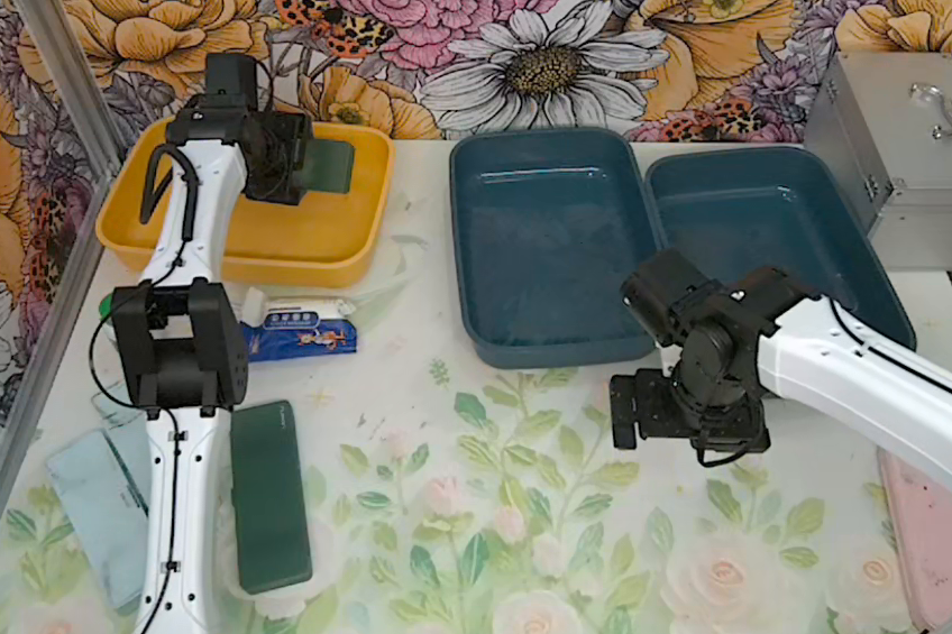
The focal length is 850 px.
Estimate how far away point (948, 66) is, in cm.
113.6
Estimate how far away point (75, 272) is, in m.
1.160
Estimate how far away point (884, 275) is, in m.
1.011
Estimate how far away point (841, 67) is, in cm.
113.4
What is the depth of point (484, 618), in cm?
82.9
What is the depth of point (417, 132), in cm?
126.3
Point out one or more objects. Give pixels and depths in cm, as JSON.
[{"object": "silver metal case", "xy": [904, 136], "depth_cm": 104.7}, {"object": "small teal plastic tray", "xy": [513, 189], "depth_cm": 117.6}]
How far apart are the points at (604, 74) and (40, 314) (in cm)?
80.7
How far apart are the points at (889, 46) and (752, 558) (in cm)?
70.1
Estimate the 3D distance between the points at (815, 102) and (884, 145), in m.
0.193
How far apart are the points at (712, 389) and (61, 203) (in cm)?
89.5
